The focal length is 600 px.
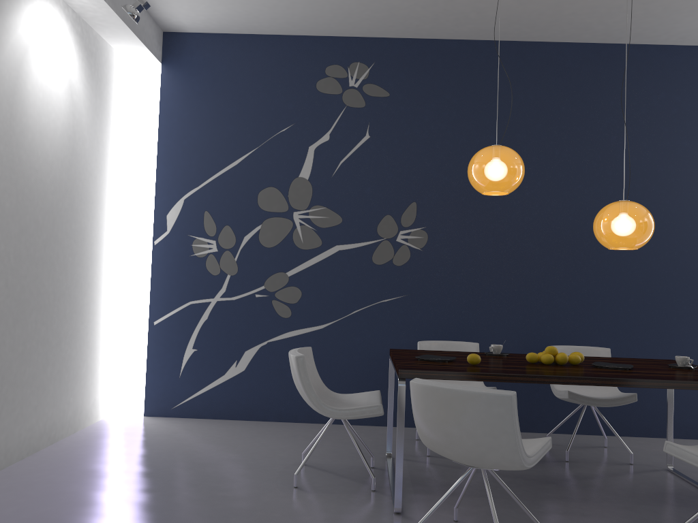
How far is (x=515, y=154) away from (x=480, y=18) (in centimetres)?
186

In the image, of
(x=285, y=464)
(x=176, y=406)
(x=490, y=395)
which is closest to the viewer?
(x=490, y=395)

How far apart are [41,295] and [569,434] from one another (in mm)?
4400

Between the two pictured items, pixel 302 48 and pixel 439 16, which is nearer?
pixel 439 16

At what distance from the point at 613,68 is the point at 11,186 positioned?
4.94 meters

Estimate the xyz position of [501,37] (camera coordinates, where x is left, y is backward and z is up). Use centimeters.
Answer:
(-136, -541, 200)

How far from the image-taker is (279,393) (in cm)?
538

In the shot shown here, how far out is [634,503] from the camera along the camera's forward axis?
3584 millimetres

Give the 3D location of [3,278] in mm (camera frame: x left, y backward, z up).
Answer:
(2130, -3721, -103)

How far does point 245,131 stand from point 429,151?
1.67 meters

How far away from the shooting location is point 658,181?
5378 millimetres

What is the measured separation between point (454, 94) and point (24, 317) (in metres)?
3.90

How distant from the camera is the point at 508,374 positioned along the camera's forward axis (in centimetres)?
328

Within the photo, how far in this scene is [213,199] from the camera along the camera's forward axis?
5.47 metres

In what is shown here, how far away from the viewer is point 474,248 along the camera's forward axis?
5391 millimetres

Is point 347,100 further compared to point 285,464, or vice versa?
point 347,100

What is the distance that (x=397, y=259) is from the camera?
540cm

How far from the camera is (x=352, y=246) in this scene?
542cm

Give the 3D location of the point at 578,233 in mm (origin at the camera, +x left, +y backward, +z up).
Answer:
(-2039, -5375, 245)

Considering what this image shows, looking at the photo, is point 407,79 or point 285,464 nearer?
point 285,464

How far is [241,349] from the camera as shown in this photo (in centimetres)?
540

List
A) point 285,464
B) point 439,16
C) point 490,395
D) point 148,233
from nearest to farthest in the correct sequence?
point 490,395, point 285,464, point 439,16, point 148,233

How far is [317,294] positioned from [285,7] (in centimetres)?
244
